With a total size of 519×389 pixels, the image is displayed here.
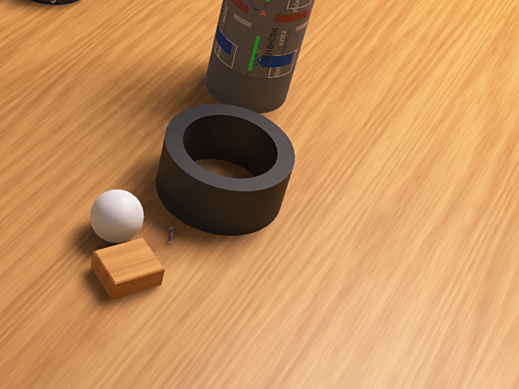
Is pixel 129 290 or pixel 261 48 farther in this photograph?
pixel 261 48

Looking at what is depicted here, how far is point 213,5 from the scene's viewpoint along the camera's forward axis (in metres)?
1.124

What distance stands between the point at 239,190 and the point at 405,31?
0.385m

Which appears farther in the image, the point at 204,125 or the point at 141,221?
the point at 204,125

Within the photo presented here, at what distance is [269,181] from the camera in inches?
34.37

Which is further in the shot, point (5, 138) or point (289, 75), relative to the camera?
point (289, 75)

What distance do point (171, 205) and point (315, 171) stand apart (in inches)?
5.69

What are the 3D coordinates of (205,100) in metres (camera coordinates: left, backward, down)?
(0.048, -1.008, -0.083)

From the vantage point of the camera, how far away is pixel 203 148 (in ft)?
3.085

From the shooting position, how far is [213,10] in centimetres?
111.7

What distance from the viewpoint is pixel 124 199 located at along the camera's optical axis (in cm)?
83.6

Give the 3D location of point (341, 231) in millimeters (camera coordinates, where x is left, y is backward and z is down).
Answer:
(-67, -921, 30)

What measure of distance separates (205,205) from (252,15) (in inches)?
6.97

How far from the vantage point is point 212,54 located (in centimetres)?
100.2

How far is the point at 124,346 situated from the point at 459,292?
0.276m

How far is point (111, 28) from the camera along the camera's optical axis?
105.8 centimetres

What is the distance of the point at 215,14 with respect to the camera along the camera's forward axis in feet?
3.648
